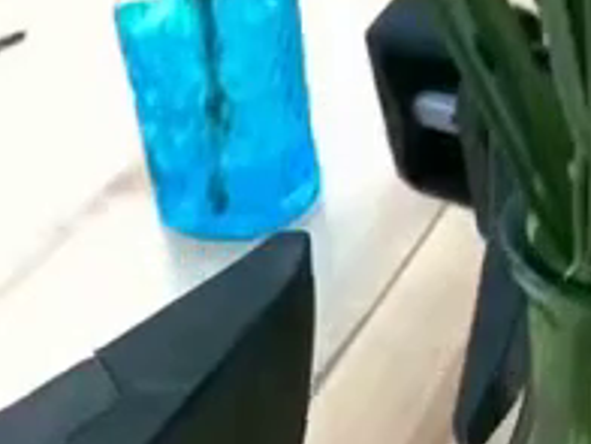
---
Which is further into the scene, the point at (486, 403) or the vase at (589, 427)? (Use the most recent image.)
the point at (486, 403)
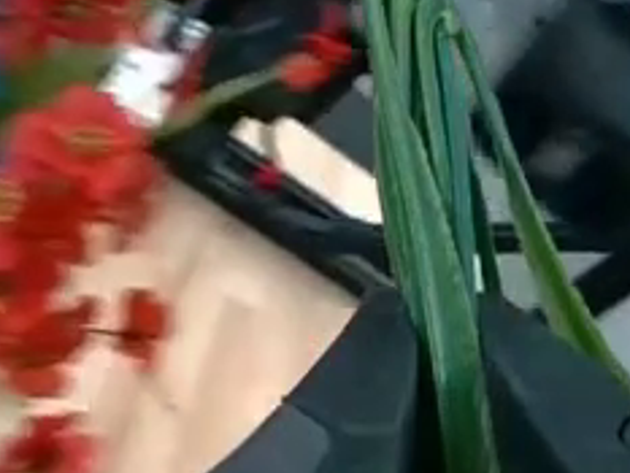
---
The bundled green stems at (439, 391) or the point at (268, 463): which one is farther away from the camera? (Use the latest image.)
the bundled green stems at (439, 391)
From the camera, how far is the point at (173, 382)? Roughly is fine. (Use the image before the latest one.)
about 0.07 m
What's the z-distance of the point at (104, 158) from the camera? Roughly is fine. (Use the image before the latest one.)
about 0.41 m
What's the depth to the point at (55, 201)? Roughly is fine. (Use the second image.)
about 0.25 m
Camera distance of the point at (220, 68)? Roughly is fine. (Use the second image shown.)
about 0.66 m
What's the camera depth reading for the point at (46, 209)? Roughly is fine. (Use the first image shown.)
about 0.39 m
